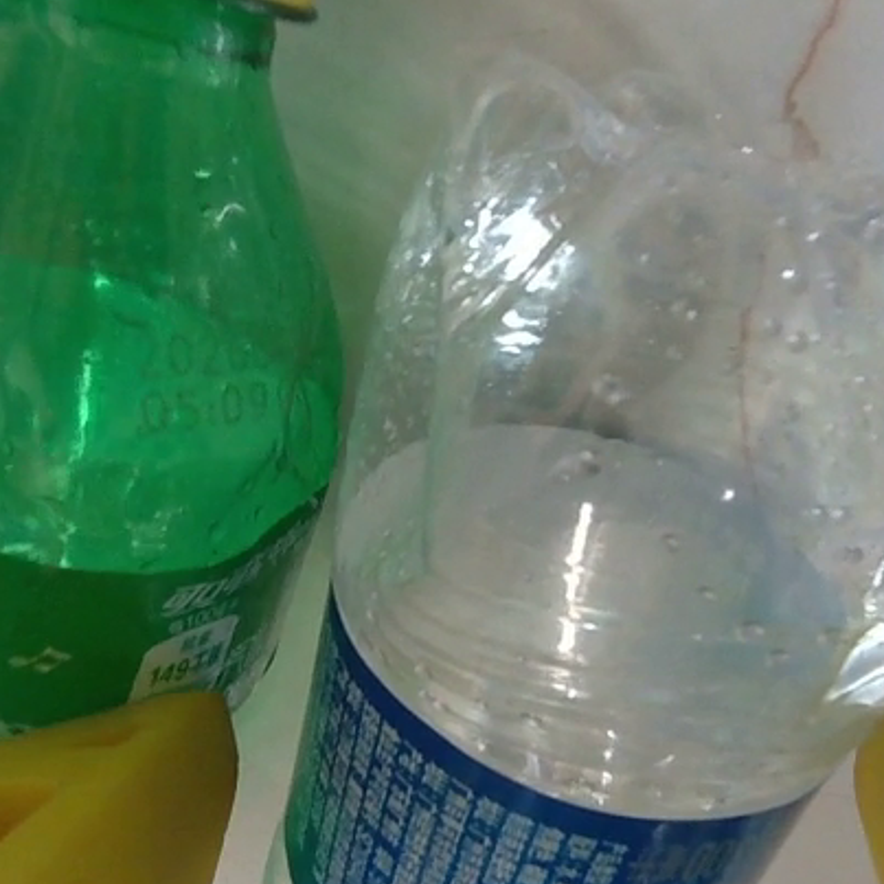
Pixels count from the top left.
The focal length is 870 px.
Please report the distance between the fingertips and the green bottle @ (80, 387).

0.059 metres.

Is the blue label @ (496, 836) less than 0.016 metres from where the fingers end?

No.

